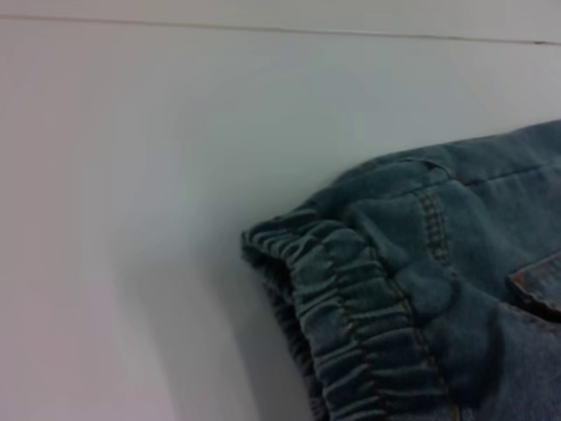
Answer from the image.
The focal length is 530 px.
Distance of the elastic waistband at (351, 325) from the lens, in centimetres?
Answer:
21.2 centimetres
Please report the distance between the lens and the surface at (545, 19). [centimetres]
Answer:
53.0 centimetres
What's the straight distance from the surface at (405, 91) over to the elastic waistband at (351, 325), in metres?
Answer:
0.216 metres
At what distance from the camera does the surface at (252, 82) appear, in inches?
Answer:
12.9 inches
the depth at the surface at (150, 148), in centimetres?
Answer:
27.1 centimetres
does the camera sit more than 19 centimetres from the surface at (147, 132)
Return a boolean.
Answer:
True
